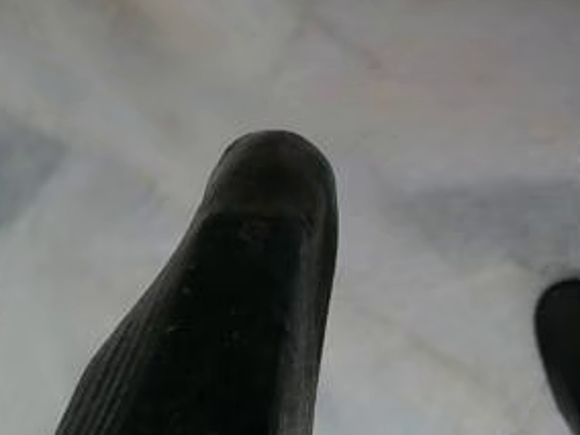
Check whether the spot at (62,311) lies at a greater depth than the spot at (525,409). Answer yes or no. yes
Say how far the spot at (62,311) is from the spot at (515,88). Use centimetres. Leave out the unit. 43.2
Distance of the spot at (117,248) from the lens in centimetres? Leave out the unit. 74.2
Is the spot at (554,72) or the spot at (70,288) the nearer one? spot at (554,72)
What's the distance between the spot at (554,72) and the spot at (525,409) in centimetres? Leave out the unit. 26.6
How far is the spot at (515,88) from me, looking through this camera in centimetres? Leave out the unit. 64.0
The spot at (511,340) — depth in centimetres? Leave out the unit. 64.2
